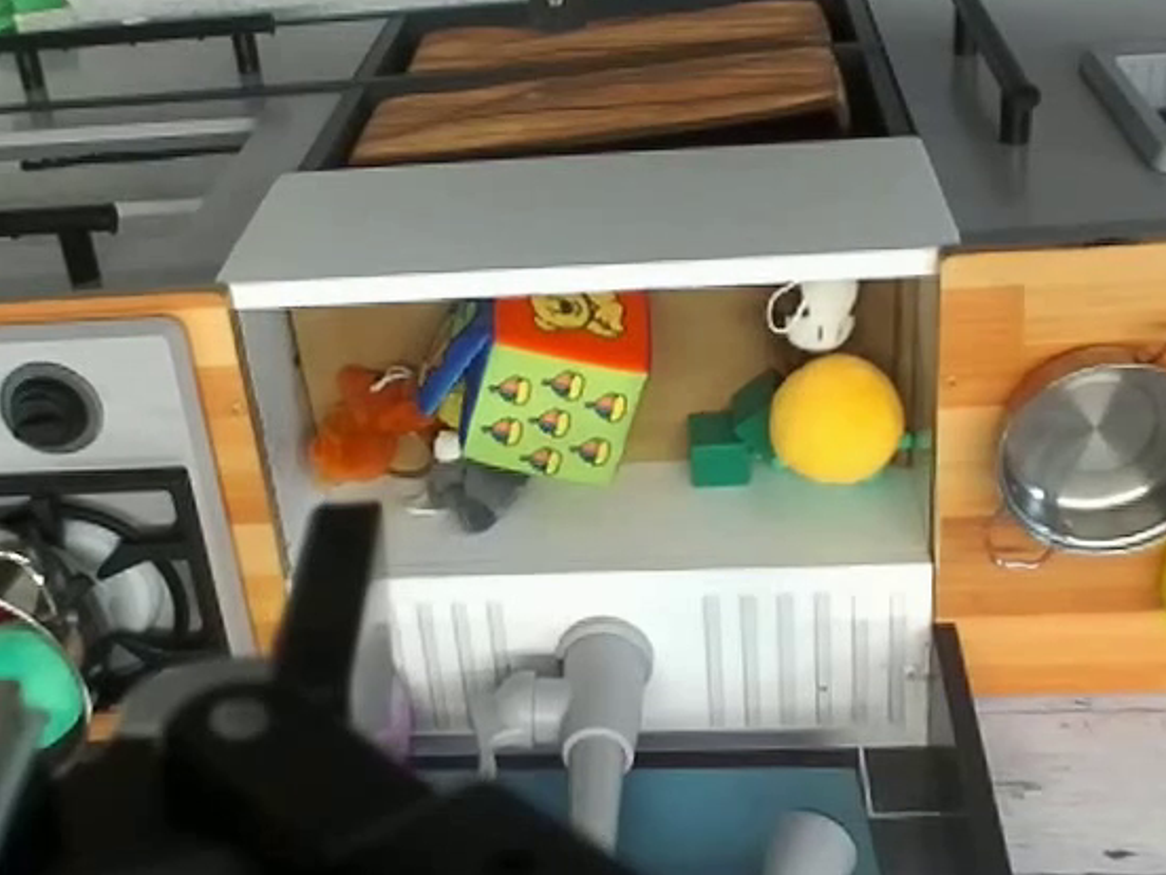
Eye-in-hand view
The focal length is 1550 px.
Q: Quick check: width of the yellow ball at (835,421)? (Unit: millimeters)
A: 67 millimeters
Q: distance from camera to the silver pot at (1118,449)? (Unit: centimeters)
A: 73.4 centimeters
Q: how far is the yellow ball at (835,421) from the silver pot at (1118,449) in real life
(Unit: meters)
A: 0.136 meters
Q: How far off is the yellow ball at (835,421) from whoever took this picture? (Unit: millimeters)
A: 788 millimeters
